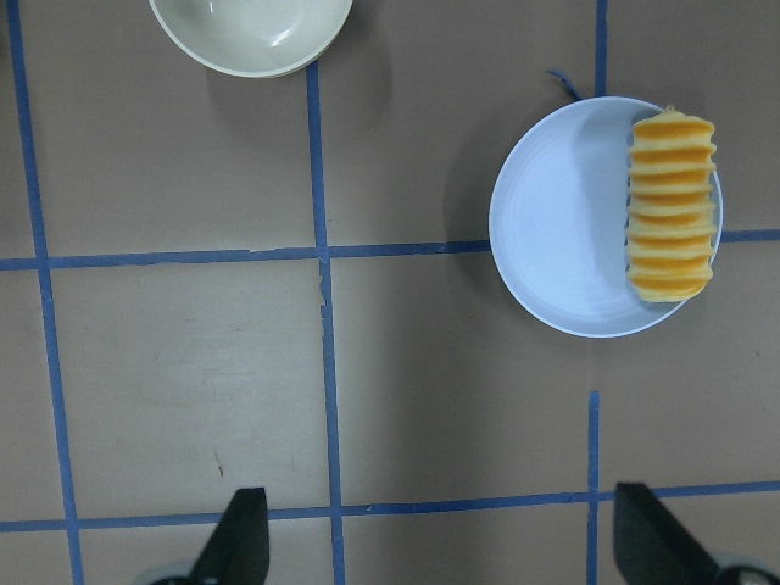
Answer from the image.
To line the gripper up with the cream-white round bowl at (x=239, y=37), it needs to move 13.9cm to the left.
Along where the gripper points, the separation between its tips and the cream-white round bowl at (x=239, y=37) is 32.4cm.
